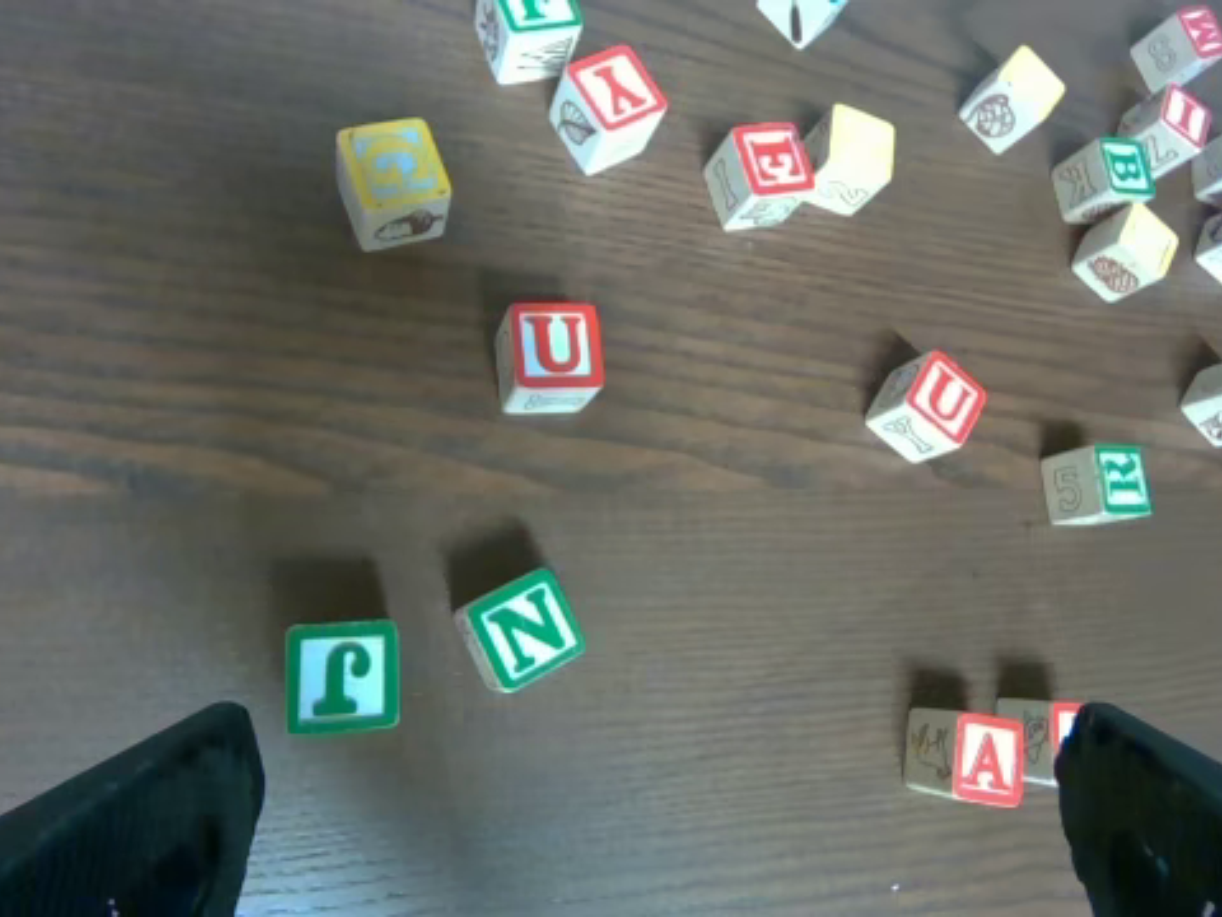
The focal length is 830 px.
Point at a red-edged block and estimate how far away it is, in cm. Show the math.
Position in the image: (989, 760)
Opposite edges: (986, 803), (991, 716)
Size in pixels = sqrt((991 - 986)^2 + (803 - 716)^2) = 87 px
True size ≈ 3.0 cm
Distance from the camera = focal length * true size / size in pixels = 830 * 3.0 / 87 = 28.6 cm
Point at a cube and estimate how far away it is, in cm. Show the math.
Position in the image: (609, 105)
Opposite edges: (576, 63), (637, 154)
Size in pixels = sqrt((637 - 576)^2 + (154 - 63)^2) = 110 px
True size ≈ 4.1 cm
Distance from the camera = focal length * true size / size in pixels = 830 * 4.1 / 110 = 30.9 cm
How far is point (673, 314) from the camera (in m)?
0.33
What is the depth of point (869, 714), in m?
0.32
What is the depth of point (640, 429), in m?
0.31
